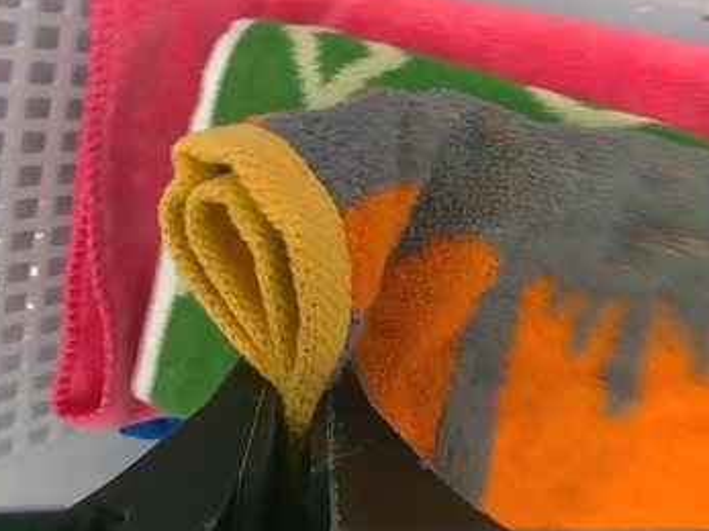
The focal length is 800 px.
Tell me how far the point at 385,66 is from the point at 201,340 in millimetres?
97

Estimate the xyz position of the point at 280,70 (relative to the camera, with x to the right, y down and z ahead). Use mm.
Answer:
(-20, -53, 215)

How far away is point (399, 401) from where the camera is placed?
0.169 metres

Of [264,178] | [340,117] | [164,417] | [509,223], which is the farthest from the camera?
[164,417]

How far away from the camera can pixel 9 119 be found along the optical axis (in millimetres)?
217

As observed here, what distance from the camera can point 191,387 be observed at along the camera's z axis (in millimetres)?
242

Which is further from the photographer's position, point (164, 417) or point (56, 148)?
point (164, 417)

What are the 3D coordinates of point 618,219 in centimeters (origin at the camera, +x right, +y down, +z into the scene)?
(6.1, -1.1, 18.5)

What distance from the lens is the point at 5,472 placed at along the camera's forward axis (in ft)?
0.868

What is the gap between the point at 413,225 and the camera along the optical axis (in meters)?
0.159

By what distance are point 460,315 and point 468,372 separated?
0.047 ft

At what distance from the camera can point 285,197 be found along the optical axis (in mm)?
109

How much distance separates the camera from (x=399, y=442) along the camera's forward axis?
9.5 cm

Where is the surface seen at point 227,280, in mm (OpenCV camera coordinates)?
(-19, 2, 118)

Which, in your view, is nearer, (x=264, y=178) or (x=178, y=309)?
(x=264, y=178)

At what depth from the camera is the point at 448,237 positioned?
168mm

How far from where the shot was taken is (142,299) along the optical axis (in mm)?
243

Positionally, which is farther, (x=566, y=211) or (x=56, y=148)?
(x=56, y=148)

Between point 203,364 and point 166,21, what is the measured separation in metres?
0.101

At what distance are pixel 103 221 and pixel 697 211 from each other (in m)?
0.159

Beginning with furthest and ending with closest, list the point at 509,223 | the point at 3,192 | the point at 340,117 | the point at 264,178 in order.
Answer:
the point at 3,192 → the point at 509,223 → the point at 340,117 → the point at 264,178

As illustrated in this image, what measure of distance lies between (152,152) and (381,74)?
7.4 centimetres

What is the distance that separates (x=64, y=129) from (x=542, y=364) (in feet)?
0.497
